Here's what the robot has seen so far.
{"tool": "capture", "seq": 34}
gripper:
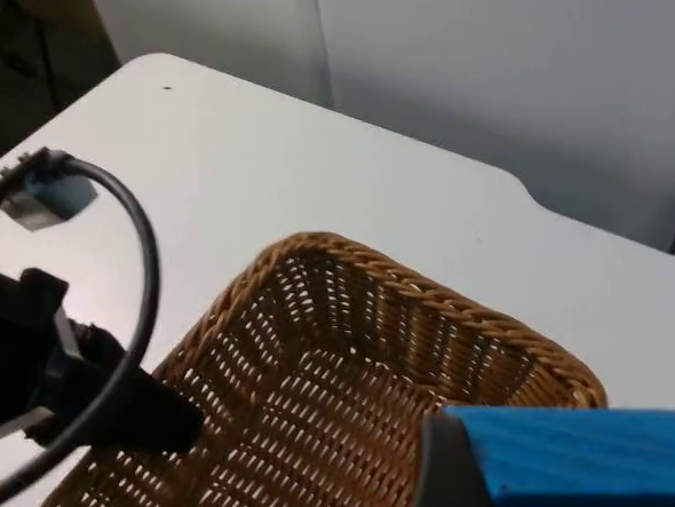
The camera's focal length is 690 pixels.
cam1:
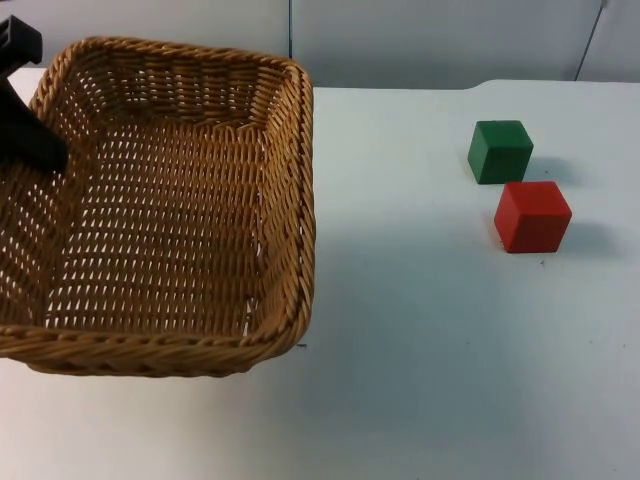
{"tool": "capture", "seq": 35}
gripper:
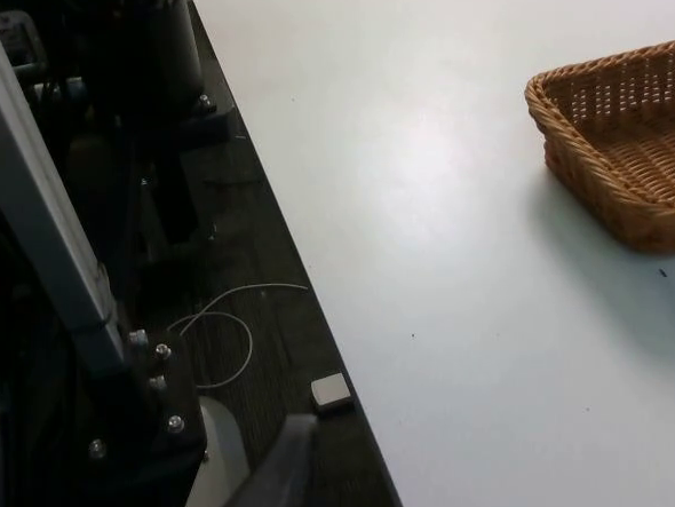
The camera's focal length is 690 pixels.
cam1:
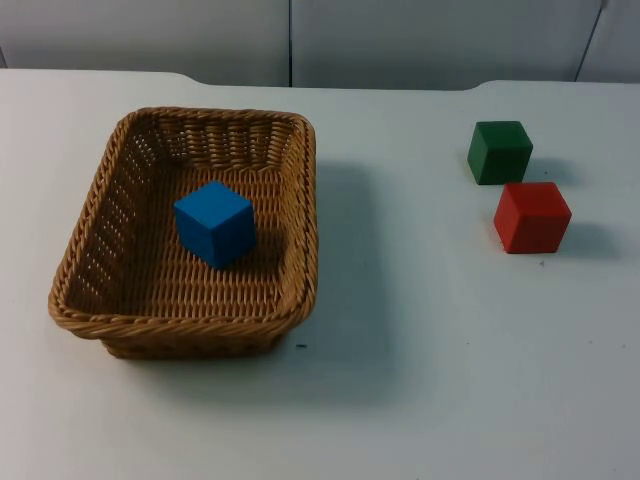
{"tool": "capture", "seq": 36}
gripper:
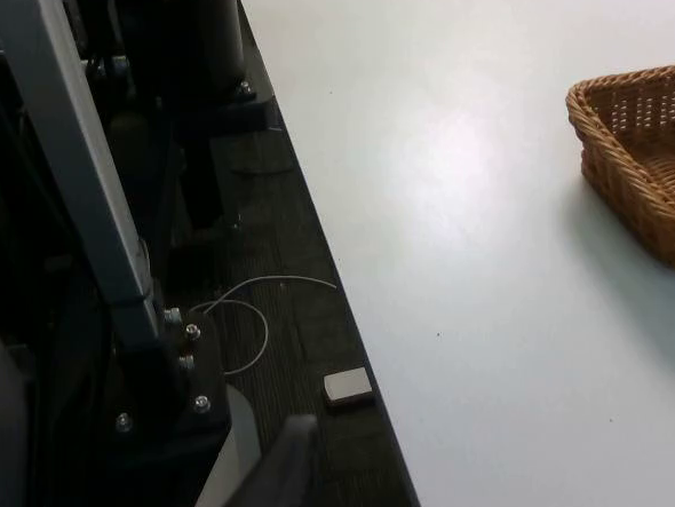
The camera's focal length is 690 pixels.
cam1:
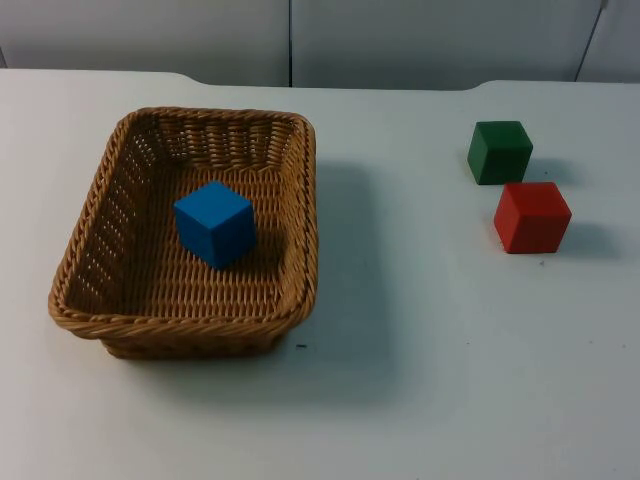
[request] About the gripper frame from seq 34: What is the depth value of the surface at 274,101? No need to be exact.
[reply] 29 inches
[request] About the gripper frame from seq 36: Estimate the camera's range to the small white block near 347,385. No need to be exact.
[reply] 52 inches
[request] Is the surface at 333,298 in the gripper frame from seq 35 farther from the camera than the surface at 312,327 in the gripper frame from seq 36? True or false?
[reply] false
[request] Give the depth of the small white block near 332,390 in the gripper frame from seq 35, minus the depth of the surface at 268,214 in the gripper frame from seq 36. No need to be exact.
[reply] -16 inches
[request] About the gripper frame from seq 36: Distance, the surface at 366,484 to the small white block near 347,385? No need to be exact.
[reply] 7 inches
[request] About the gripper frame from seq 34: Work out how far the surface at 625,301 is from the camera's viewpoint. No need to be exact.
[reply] 21 inches
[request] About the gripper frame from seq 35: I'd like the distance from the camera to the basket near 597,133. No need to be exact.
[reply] 25 inches
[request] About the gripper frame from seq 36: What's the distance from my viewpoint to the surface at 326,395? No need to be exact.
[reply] 52 inches
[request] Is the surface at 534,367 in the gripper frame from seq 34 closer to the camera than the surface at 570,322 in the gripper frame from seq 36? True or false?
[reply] true
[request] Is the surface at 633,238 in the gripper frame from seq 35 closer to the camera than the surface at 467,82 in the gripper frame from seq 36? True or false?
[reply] true
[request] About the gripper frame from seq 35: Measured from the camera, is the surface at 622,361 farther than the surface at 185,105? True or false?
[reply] false
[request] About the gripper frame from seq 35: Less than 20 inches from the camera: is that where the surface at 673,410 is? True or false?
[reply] true
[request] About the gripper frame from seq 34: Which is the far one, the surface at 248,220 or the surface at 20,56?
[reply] the surface at 20,56
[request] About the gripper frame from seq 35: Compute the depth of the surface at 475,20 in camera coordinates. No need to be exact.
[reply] 31 inches
